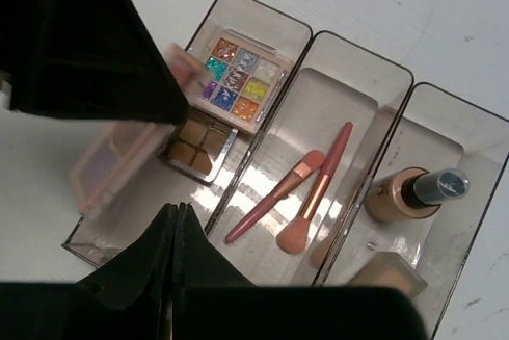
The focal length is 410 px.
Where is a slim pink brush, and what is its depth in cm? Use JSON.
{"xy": [312, 162], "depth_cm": 33.6}
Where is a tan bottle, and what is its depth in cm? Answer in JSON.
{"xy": [413, 193], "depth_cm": 26.8}
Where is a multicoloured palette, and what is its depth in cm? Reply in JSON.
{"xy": [247, 74], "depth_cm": 33.5}
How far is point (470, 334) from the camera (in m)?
0.312
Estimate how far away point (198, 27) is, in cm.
33.9
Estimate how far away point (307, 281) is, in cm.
31.8
